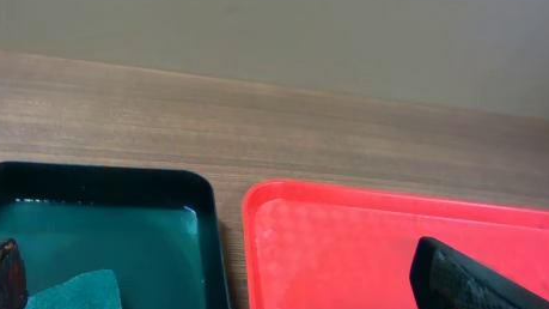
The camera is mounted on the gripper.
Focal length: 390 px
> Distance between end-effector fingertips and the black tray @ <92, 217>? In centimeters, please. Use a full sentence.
From the fingertips, the distance to the black tray @ <92, 217> comes to 25.4 centimeters.
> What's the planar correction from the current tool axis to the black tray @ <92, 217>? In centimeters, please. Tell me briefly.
You'd move 10.5 centimeters to the left and 14.1 centimeters down.
